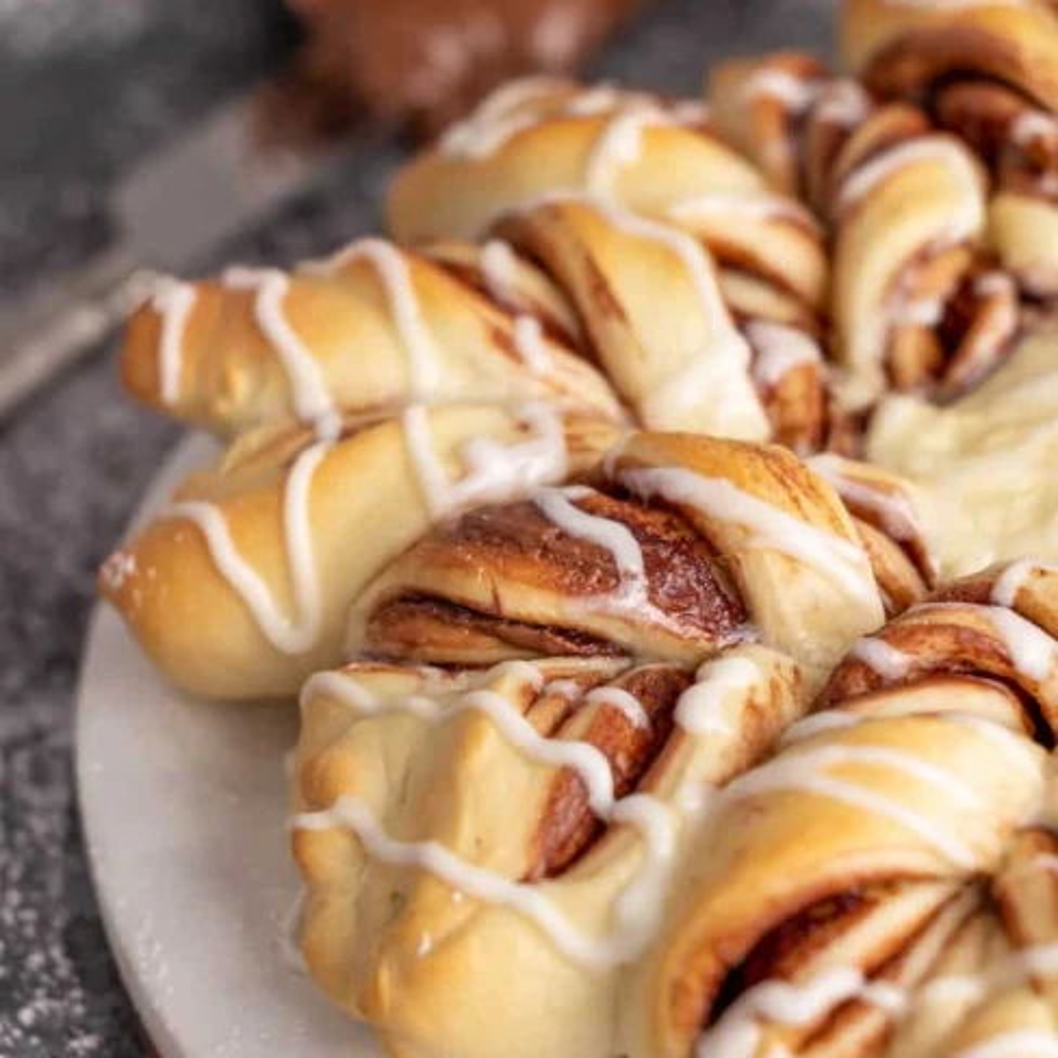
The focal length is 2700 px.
Query: The spot at (872, 402) — depth in inches? Answer in JSON.
Result: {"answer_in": 18.2}
Query: The spot at (1030, 246) — depth in inches? Answer in JSON.
Result: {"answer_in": 18.4}
Query: The pastry twist at (493, 332) — depth in inches? Answer in JSON.
Result: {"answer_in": 17.7}
Query: The spot at (571, 631) — depth in inches? Answer in JSON.
Result: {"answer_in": 16.0}
Query: The spot at (779, 293) — depth in inches? Answer in JSON.
Result: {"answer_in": 18.7}
